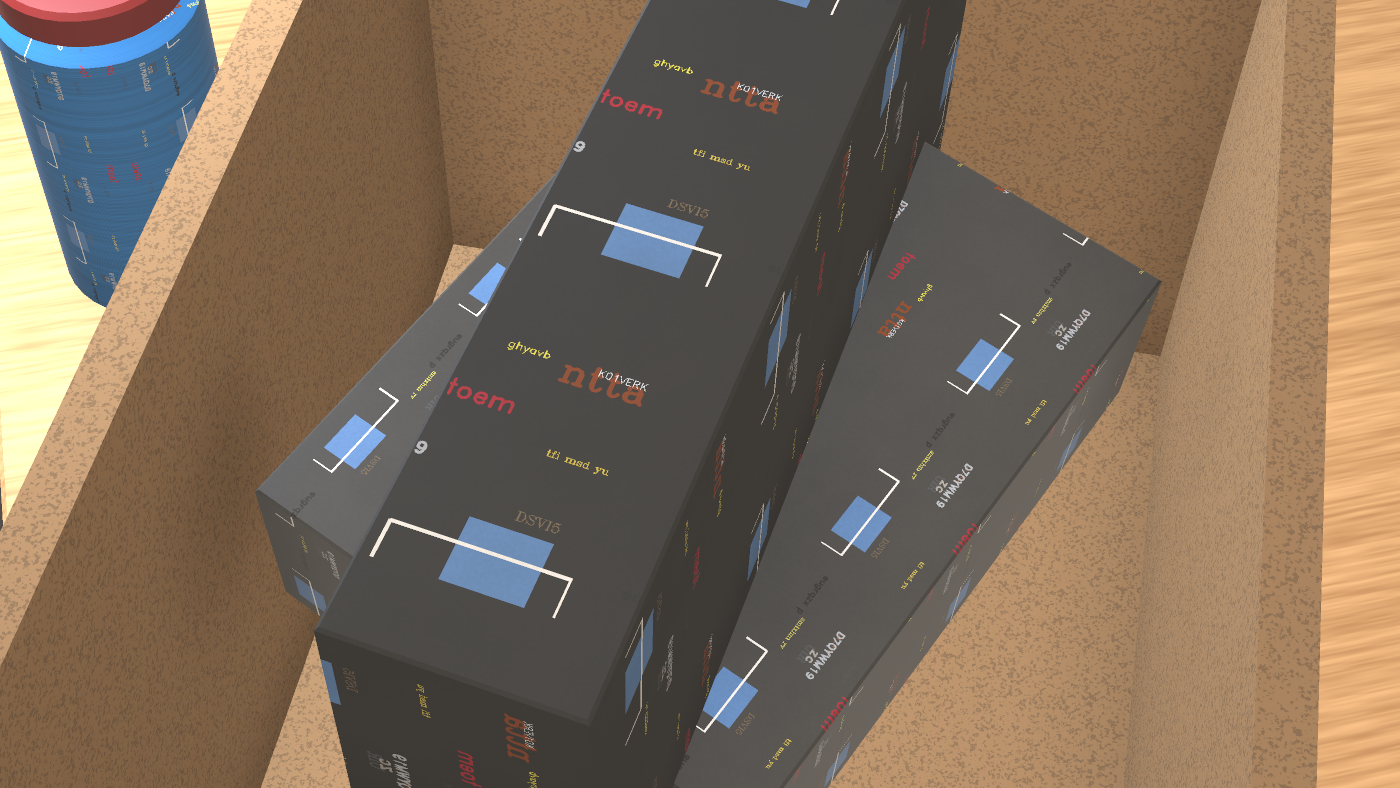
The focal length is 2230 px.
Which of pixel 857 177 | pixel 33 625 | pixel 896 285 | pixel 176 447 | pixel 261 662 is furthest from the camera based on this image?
pixel 261 662

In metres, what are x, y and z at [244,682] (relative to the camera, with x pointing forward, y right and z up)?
(0.678, -0.139, -0.088)

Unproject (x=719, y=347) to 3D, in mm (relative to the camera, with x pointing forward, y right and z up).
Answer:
(468, 4, 10)

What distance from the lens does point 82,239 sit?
2.643 ft

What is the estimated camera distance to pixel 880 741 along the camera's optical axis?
729 mm

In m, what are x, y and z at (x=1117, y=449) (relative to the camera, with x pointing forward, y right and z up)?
(0.805, 0.151, -0.020)

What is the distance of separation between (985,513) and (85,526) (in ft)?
0.758

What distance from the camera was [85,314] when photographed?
0.840 meters

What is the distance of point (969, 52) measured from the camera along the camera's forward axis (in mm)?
734

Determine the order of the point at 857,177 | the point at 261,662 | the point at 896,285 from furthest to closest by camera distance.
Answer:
the point at 261,662 → the point at 896,285 → the point at 857,177

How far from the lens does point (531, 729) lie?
0.429 m

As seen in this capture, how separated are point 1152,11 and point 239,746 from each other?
36.6 centimetres

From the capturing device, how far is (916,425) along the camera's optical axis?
606mm

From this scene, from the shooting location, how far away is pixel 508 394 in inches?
18.11

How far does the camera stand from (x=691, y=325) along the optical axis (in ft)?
1.547

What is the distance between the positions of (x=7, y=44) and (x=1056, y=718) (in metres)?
0.413

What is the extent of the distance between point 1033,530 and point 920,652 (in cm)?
16.4

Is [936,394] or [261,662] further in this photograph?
[261,662]

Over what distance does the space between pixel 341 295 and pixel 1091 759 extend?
0.938 feet

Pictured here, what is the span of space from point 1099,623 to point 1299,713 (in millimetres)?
270

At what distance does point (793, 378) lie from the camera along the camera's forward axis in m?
0.539

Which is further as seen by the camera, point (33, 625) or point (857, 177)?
point (857, 177)

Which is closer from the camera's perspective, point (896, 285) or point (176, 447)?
point (176, 447)
